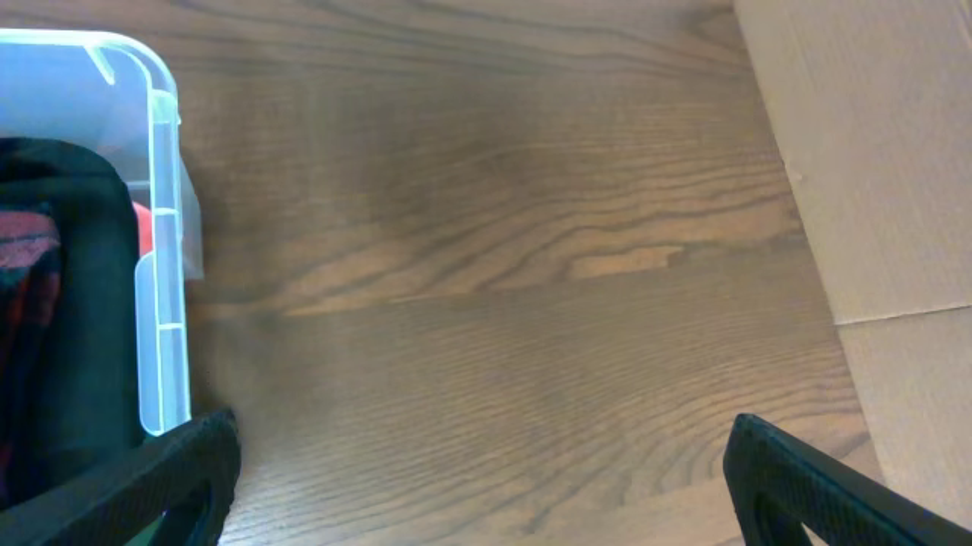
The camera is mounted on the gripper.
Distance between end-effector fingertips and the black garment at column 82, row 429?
0.212m.

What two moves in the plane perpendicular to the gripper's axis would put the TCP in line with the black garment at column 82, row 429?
You'd move 0.174m left and 0.080m down.

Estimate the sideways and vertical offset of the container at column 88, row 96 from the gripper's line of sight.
The offset is 0.194m left and 0.050m up.

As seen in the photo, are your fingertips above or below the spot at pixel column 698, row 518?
The fingertips appear above the spot at pixel column 698, row 518 in the photo.

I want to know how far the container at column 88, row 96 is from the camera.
Depth: 0.240m.

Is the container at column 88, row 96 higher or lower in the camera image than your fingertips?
The container at column 88, row 96 is higher in the camera image.

